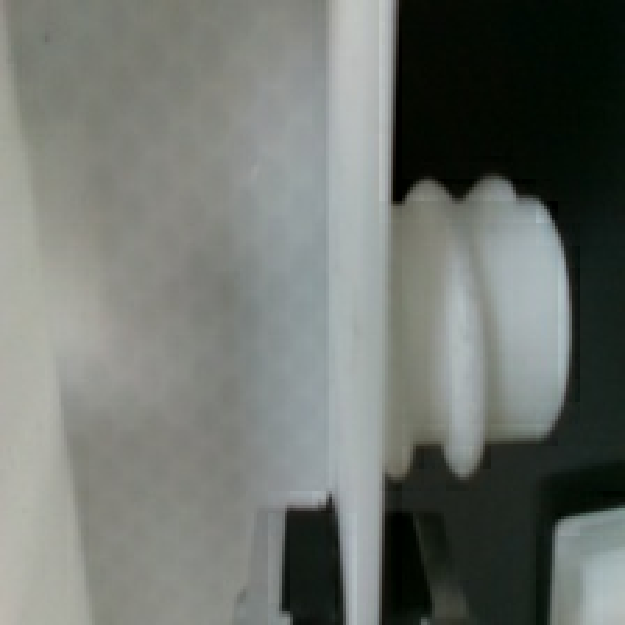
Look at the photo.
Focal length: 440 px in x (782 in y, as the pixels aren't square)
Point (252, 478) is at a depth of 0.115 m.
Measured point to point, point (509, 445) and point (598, 62) are 0.051 m apart.
Point (37, 216) is at a depth of 0.101 m.
Point (489, 166) sits 0.093 m from the camera.
Along the camera's viewing axis, point (280, 199) is 0.102 m out.
